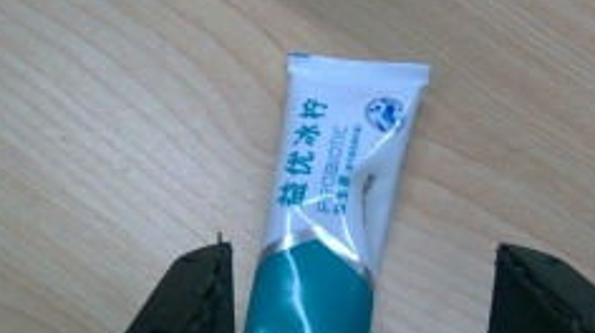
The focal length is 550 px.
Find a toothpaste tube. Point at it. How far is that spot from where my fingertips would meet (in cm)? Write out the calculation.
Where the fingertips would meet: pixel (360, 281), depth ≈ 11.2 cm
Toothpaste tube: pixel (351, 97), depth ≈ 16.8 cm
Ahead = object depth - fingertip depth = 16.8 - 11.2 = 5.6 cm
Right of the fingertips ≈ 0.2 cm
Down from the fingertips ≈ -5.3 cm
Total distance = √(ahead² + right² + down²) = √(5.6² + 0.2² + (-5.3)²) = 7.7 cm
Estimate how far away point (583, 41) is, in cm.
19.3
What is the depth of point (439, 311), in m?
0.167
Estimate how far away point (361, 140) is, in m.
0.161
